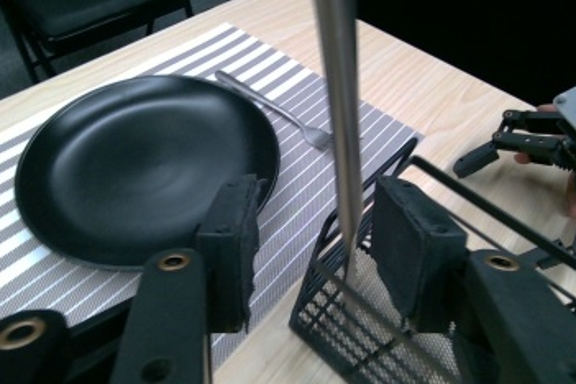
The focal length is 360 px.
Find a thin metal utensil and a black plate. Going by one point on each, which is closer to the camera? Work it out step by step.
Thin metal utensil: at (317, 137), depth ≈ 35.6 cm
Black plate: at (132, 158), depth ≈ 31.6 cm
Compare the depths: 31.6 < 35.6
Closer to the camera: black plate
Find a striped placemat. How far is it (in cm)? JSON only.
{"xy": [4, 274], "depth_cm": 25.5}
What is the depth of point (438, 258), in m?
0.076
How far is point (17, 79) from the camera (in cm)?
130.3
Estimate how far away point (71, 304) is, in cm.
24.6
